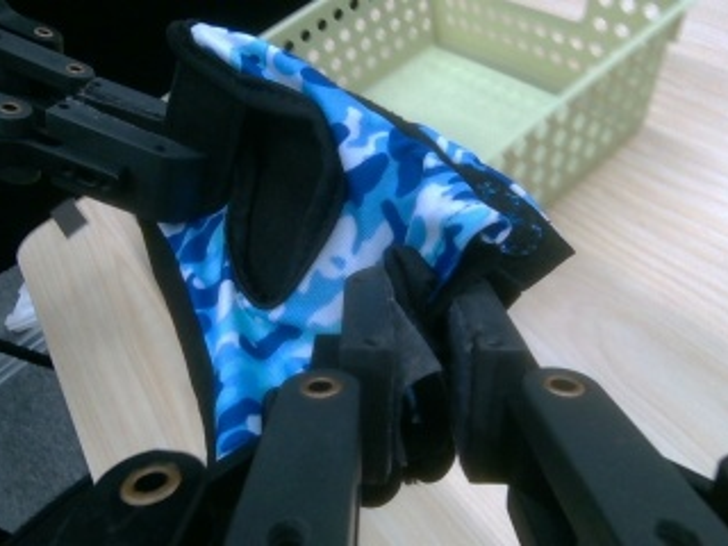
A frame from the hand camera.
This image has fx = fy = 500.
Q1. What depth does the camera see the point at <651, 385> at in cm? Round it.
A1. 22 cm

Q2. What depth does the camera see the point at <617, 103> at in cm? Round it.
A2. 26 cm

Q3. What depth does the camera see the point at <203, 271> at in cm? Round it.
A3. 12 cm

Q4. What depth does the camera see the point at <253, 230> at in cm? Round it.
A4. 12 cm

Q5. What depth does the camera see the point at <19, 76> at in cm? Round it.
A5. 15 cm

